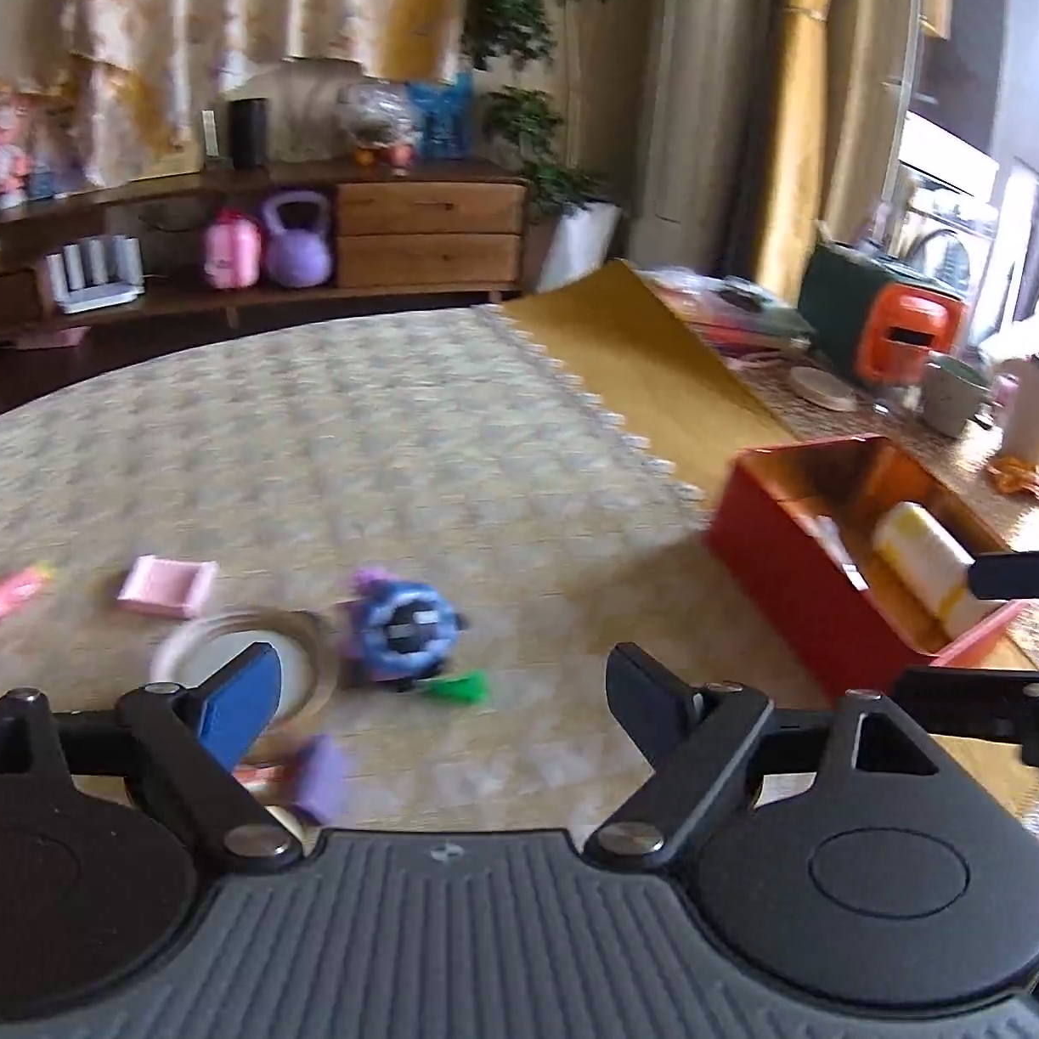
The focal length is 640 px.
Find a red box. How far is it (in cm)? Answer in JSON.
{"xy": [775, 581], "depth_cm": 32.9}
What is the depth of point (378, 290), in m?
1.65
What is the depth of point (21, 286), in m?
1.39
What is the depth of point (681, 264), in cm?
171.7
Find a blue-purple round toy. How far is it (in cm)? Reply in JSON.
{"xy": [405, 628], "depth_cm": 27.4}
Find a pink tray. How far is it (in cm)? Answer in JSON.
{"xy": [167, 585], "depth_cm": 33.1}
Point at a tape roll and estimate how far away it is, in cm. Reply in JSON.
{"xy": [325, 658], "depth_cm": 25.9}
